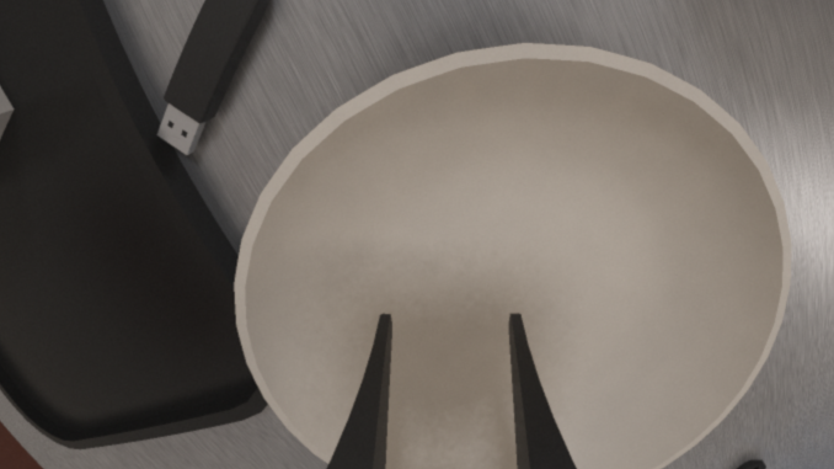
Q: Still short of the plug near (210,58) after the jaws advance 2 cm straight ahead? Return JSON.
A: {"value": true}
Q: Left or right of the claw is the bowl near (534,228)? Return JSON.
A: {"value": "right"}
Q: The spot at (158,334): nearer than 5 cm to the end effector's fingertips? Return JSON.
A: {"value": false}
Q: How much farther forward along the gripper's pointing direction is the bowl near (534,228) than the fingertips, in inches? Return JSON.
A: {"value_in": 0.9}
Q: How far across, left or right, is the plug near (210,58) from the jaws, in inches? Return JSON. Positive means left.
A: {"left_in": 2.5}
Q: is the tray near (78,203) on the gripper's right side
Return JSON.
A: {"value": false}
